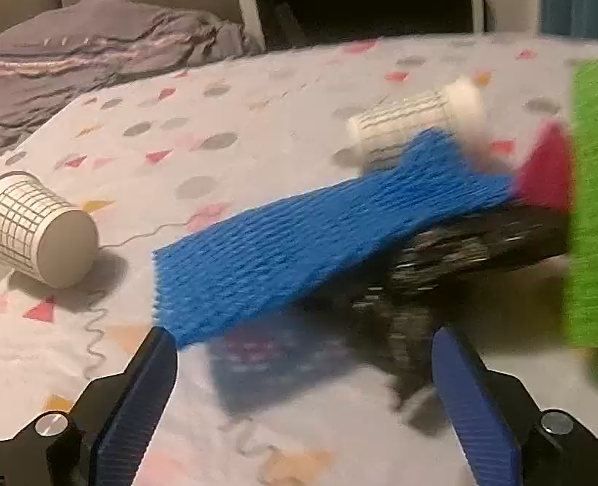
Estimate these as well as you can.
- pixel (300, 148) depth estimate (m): 0.349
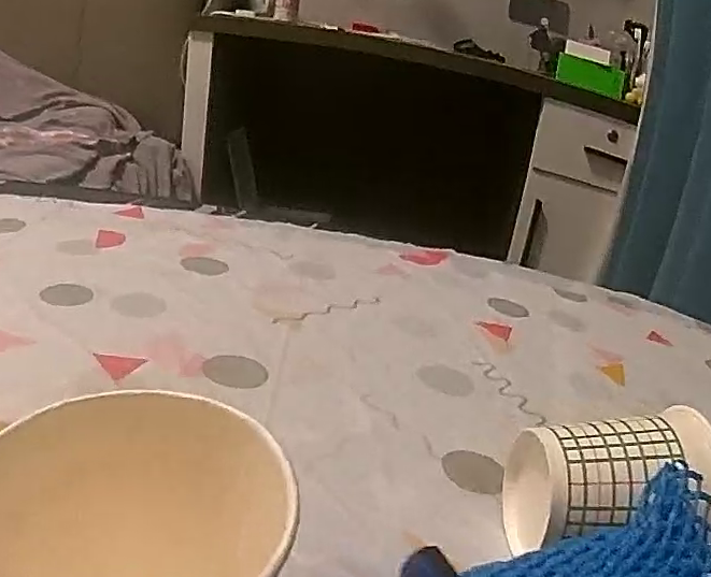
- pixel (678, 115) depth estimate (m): 1.092
